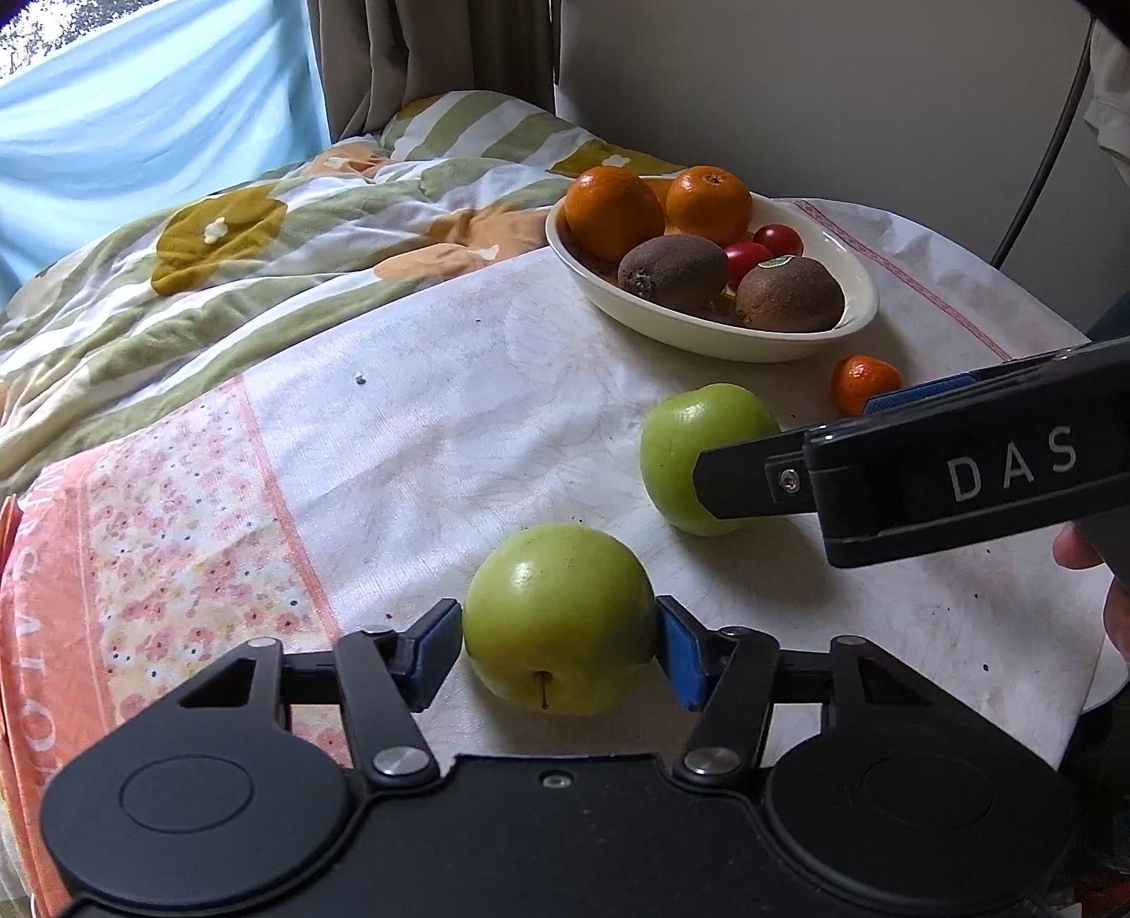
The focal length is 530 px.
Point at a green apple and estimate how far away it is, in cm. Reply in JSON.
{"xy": [558, 610], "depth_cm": 11.9}
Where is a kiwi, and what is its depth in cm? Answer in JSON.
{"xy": [790, 291], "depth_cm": 22.8}
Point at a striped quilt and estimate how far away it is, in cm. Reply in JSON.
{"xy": [167, 307], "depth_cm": 58.3}
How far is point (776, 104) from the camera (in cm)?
74.6
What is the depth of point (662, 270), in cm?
23.8
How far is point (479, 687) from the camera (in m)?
0.160
